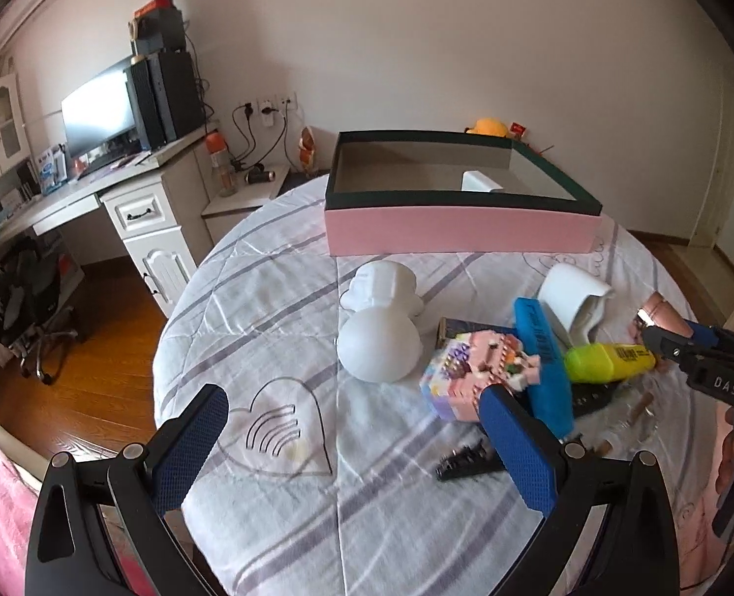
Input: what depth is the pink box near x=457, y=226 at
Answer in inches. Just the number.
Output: 9.7
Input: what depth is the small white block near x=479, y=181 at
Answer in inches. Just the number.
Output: 11.2
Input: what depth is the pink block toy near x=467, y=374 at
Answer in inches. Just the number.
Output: 5.5
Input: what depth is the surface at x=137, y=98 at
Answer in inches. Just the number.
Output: 25.4
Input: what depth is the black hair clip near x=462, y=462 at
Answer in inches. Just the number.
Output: 4.9
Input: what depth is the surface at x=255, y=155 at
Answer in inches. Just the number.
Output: 46.5
